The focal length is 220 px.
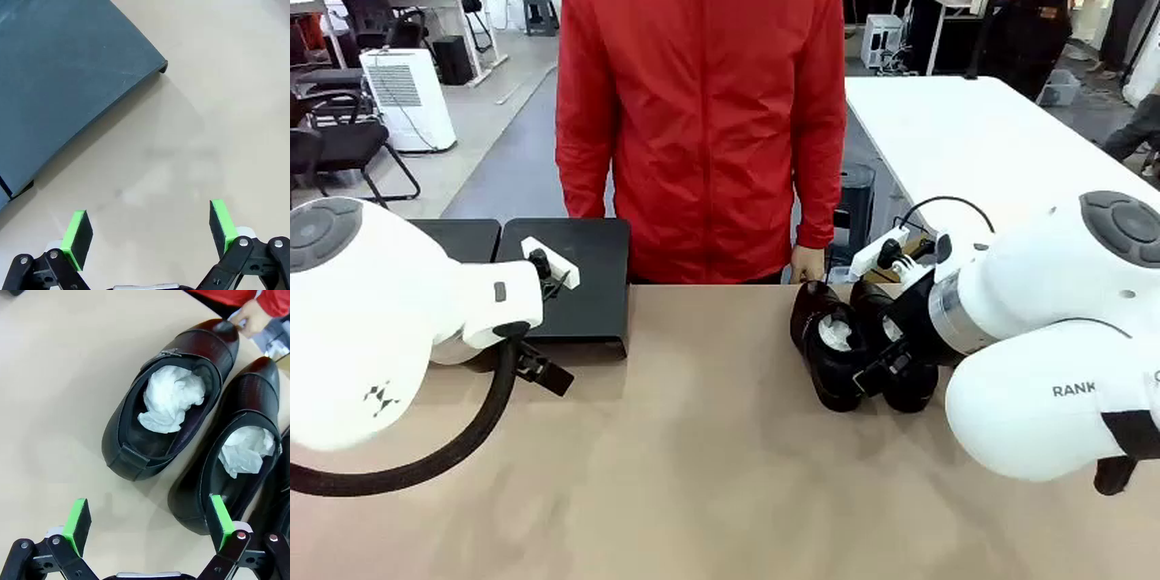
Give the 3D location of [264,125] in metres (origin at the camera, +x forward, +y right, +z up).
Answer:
(0.230, 0.139, 0.023)

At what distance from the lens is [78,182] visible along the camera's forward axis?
26.0 centimetres

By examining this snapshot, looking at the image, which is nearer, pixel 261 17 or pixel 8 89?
pixel 8 89

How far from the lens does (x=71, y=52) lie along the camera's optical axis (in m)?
0.195

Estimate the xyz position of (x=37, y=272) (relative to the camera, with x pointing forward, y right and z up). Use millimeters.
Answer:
(83, -51, -60)

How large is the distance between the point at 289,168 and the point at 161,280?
203 millimetres

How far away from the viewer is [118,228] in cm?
24.5

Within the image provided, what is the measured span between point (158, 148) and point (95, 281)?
0.625 feet

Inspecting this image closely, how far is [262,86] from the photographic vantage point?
235 millimetres

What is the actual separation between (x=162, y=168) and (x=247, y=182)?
3.90 inches

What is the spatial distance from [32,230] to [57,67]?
0.722 feet

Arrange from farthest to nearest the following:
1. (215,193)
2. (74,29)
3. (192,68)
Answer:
(192,68)
(215,193)
(74,29)

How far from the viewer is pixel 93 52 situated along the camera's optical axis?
19.5 cm

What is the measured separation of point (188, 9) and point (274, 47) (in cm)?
12.9

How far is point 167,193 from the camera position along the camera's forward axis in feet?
0.789

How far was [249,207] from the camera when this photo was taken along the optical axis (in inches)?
8.75

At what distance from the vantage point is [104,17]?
0.192 m

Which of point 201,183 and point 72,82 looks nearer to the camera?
point 72,82

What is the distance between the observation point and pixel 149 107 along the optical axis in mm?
256

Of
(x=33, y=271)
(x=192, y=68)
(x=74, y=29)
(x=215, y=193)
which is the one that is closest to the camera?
(x=33, y=271)

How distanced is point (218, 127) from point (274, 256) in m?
0.180

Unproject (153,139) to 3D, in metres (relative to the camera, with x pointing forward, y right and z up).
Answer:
(0.250, 0.010, 0.007)

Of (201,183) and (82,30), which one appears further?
(201,183)
